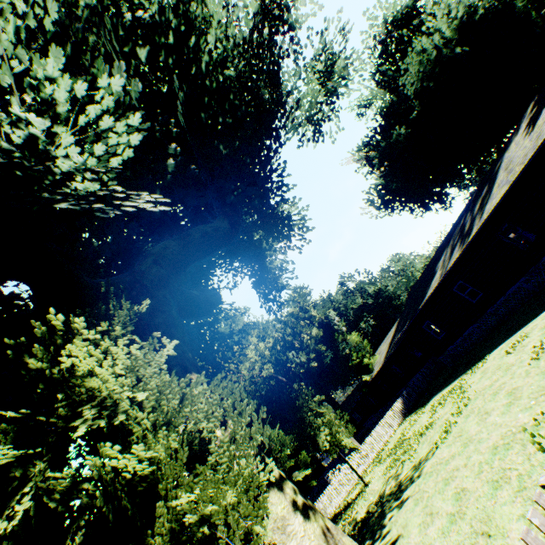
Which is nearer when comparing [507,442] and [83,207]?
[83,207]

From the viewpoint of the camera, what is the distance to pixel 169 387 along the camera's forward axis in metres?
5.52

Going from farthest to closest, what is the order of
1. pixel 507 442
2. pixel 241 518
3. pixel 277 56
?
pixel 277 56, pixel 507 442, pixel 241 518

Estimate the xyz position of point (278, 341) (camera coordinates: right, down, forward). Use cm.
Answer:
(83, 1027, 4084)

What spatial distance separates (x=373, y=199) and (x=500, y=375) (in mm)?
22617

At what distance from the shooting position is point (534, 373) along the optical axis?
845 centimetres

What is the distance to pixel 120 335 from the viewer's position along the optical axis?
5766mm

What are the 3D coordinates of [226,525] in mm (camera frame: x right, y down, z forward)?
(-661, 3608, 3881)

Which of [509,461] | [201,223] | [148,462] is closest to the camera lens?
[148,462]

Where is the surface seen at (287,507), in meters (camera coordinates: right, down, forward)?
(0.38, 5.94, 6.90)

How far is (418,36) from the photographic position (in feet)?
106

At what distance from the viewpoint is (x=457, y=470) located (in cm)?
799

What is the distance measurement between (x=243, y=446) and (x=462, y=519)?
18.5 ft

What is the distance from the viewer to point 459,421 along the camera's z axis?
11125mm

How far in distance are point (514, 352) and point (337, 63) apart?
19109mm

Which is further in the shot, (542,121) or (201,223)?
(201,223)

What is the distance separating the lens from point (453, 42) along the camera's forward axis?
22.7 meters

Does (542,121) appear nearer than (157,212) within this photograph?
No

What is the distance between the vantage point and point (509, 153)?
53.6 feet

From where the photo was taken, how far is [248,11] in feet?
59.3

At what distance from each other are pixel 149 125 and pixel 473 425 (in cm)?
1469

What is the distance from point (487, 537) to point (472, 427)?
5.36m

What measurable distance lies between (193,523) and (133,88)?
13.6m
